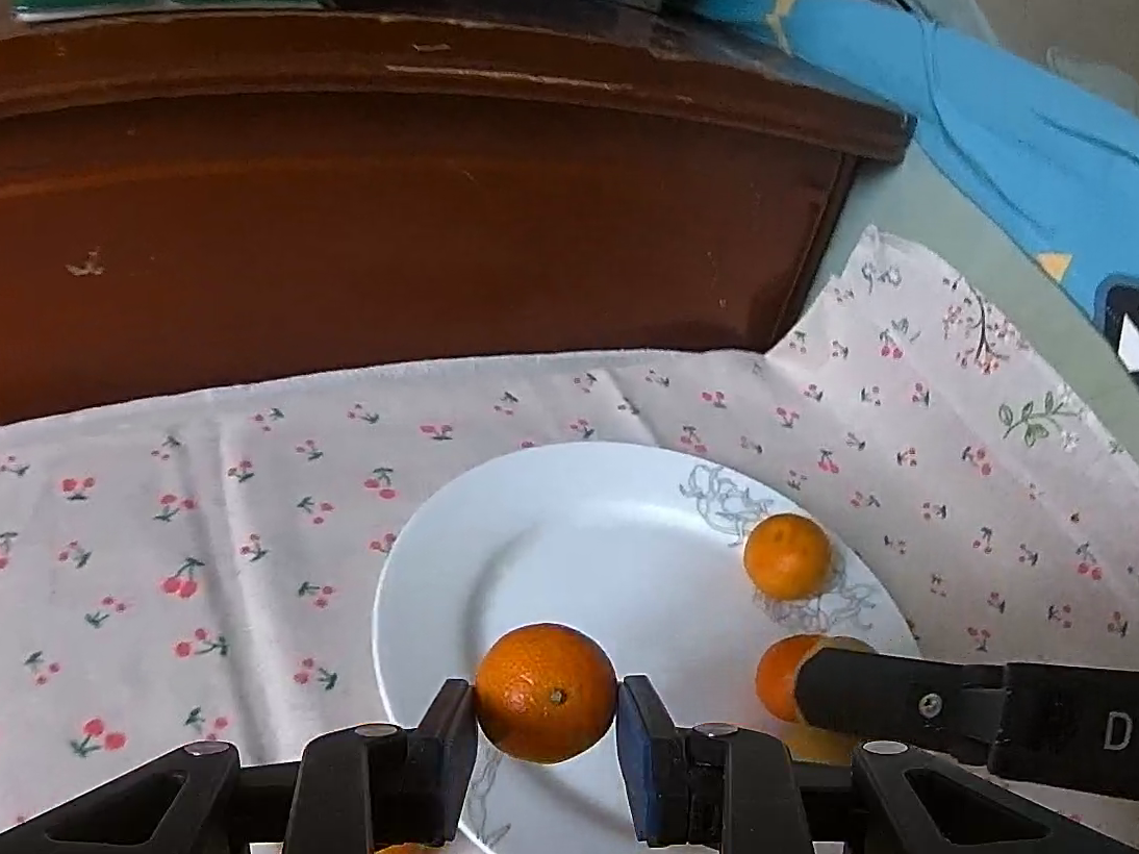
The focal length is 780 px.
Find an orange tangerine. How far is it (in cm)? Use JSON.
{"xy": [545, 694], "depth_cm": 13.9}
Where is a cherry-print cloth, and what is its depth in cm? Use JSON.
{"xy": [29, 572], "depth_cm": 23.1}
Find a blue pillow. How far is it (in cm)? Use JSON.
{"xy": [1122, 205], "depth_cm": 26.1}
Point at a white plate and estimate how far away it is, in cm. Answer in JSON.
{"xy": [551, 541], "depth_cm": 29.3}
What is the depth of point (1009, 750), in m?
0.103
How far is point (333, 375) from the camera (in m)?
0.337
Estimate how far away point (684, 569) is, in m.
0.300
